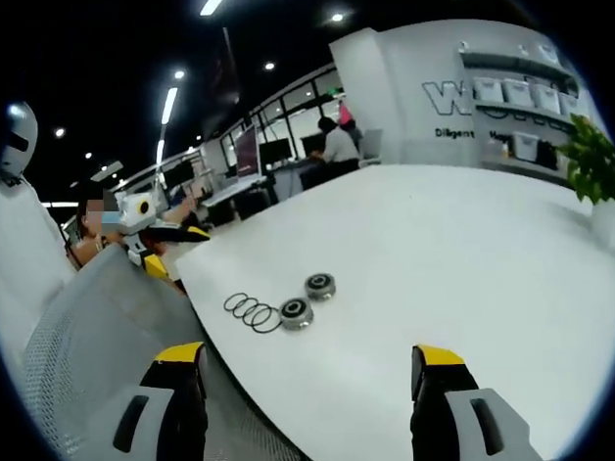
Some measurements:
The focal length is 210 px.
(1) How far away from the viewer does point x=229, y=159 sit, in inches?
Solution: around 208.3 in
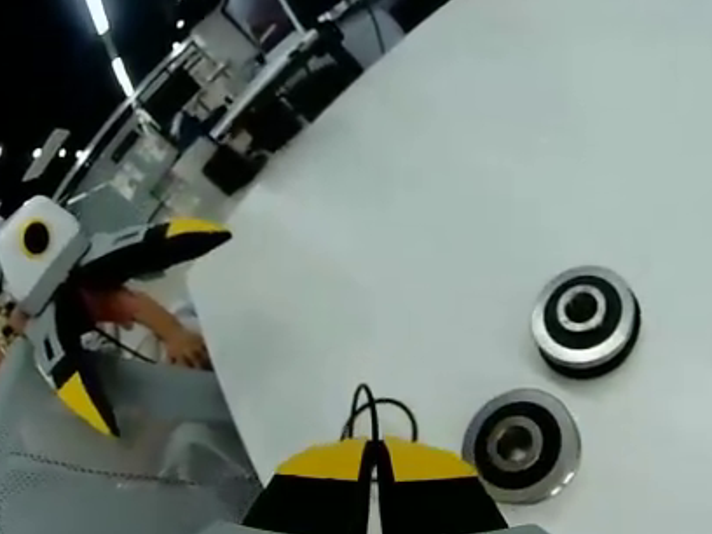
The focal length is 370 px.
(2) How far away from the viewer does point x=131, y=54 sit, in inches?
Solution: around 143.3 in
